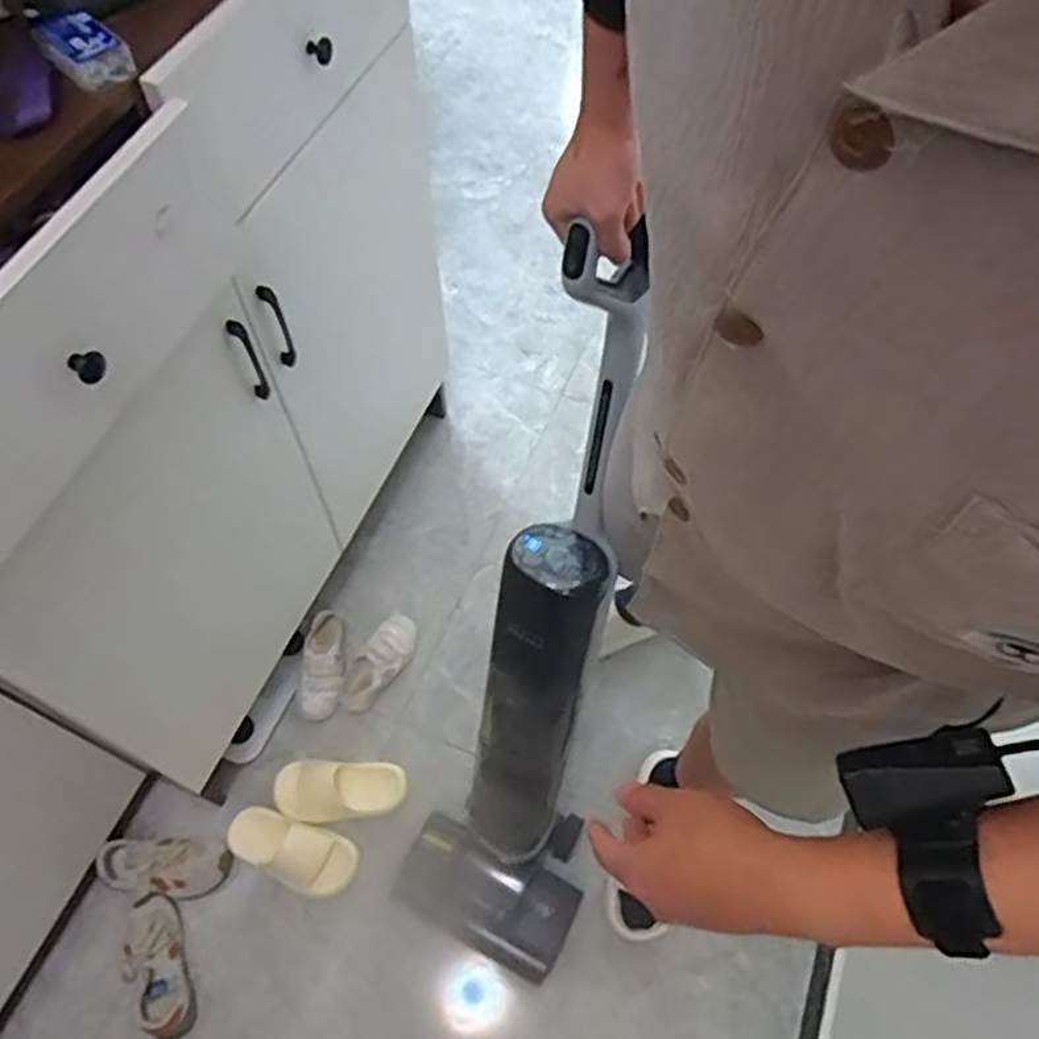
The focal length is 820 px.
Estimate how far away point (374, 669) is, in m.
1.417
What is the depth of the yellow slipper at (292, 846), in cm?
131.4
